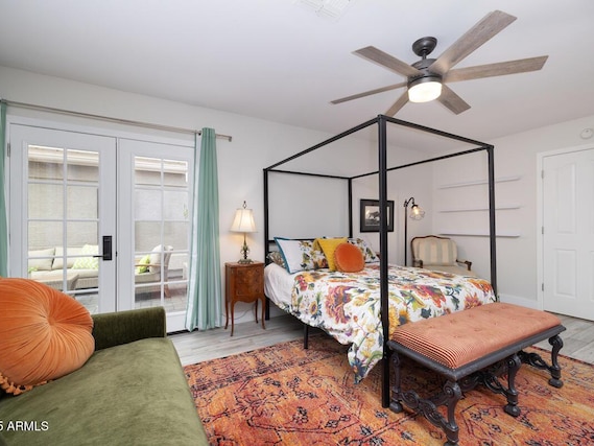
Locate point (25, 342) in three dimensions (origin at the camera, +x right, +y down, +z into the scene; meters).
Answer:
(-1.12, 0.49, 1.22)

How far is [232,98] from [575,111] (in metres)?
3.82

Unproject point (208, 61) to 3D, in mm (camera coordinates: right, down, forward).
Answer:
(-708, -1299, 2324)

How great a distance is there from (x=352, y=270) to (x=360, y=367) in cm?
126

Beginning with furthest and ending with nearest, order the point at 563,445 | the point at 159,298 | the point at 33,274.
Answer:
the point at 159,298 > the point at 33,274 > the point at 563,445

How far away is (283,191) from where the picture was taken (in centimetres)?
373

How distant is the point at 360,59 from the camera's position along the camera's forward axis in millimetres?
2212

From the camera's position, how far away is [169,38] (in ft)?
6.73

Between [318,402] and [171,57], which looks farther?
[171,57]

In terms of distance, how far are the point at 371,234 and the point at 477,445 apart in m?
3.12

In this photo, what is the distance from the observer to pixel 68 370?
135cm

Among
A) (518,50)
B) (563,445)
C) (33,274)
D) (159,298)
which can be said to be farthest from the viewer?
(159,298)

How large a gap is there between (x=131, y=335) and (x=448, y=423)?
6.15 ft

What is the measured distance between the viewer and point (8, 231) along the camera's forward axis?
8.18 feet

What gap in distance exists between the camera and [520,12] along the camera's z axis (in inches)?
66.9

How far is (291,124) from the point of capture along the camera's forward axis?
3.76m

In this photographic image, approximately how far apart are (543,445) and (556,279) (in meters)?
2.99

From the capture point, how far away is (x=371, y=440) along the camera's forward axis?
1.52 metres

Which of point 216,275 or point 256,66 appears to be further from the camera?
point 216,275

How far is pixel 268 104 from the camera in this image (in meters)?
3.14

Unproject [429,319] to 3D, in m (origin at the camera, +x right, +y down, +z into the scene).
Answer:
(0.90, 0.65, 1.90)

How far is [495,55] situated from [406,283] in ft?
6.14

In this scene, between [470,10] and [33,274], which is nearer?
[470,10]
